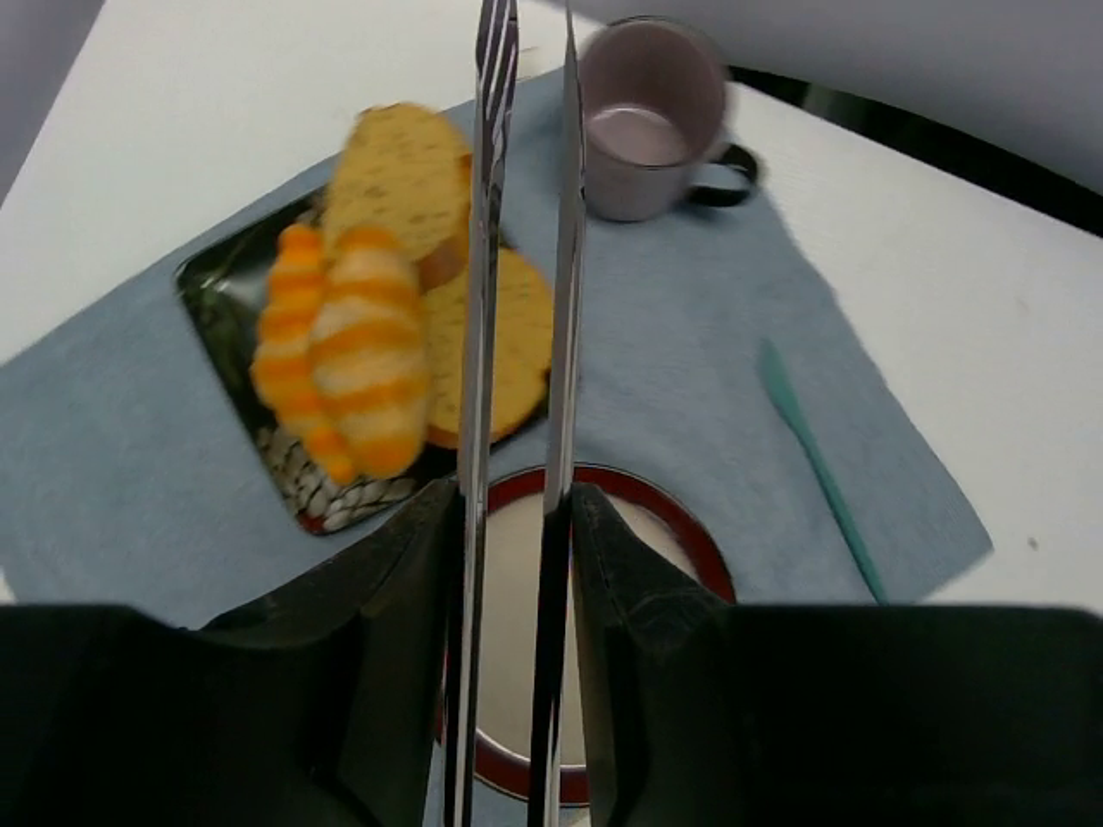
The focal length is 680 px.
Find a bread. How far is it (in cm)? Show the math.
Pixel: (369, 362)
Edge pixels: (357, 230), (378, 477)
Size in pixels = √((378 − 357)² + (477 − 230)²) = 248 px
Real size ≈ 12.7 cm
Depth = focal length × real size / size in pixels = 680 × 12.7 / 248 = 34.8 cm
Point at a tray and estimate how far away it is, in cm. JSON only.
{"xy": [219, 283], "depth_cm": 40.6}
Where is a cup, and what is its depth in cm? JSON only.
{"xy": [652, 76], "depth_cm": 38.8}
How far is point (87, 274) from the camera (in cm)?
42.7
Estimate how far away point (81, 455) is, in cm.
41.2
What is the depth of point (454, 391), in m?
0.372
